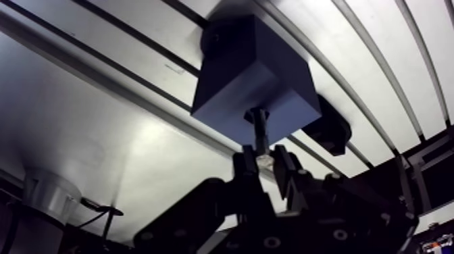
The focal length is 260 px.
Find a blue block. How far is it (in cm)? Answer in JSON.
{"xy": [254, 75], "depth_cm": 17.0}
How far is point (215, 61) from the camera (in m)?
0.217
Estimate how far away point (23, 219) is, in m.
0.395
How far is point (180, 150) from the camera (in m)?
0.351
